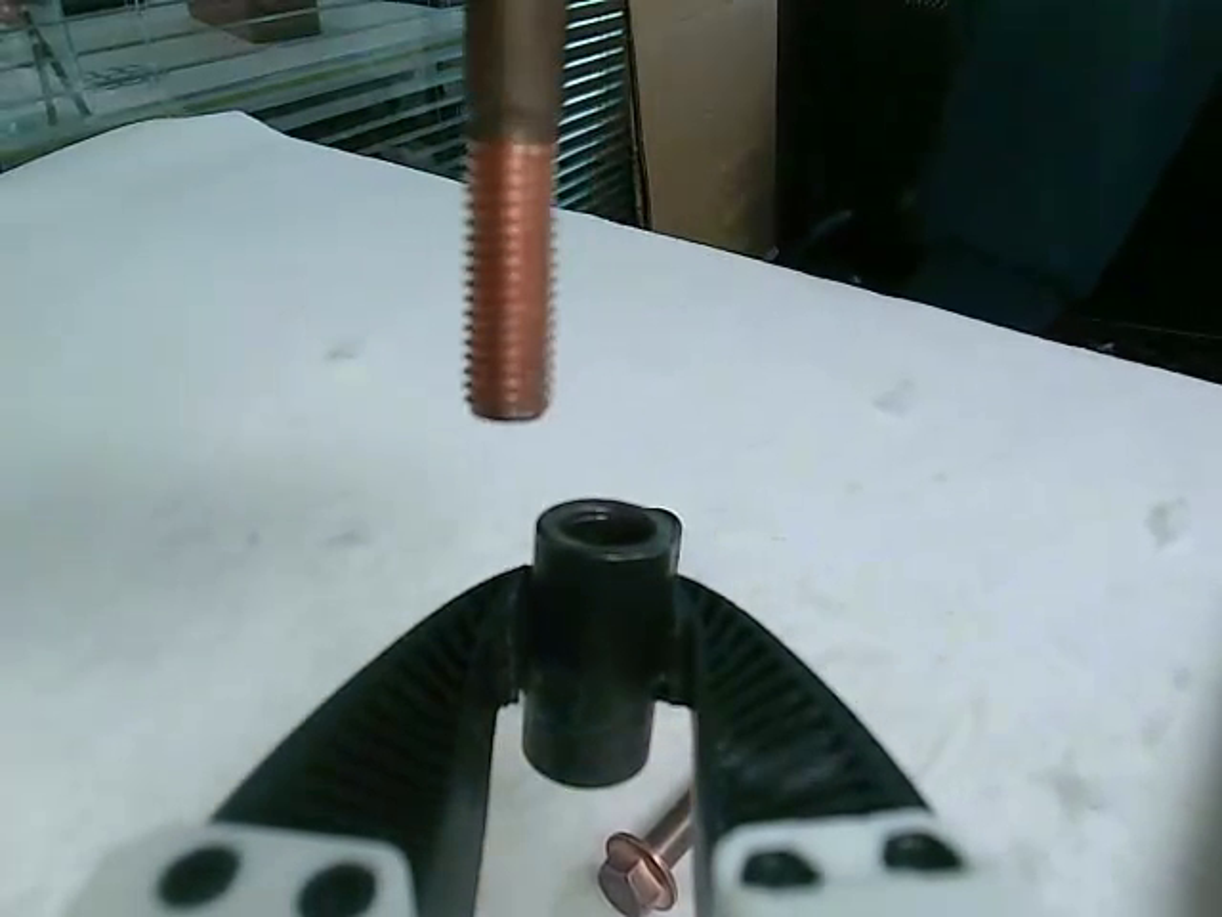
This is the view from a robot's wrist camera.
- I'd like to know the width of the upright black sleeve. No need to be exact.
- 22 mm
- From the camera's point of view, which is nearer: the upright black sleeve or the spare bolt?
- the upright black sleeve
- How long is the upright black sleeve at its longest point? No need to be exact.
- 42 mm
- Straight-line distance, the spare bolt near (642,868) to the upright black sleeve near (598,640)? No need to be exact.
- 106 mm
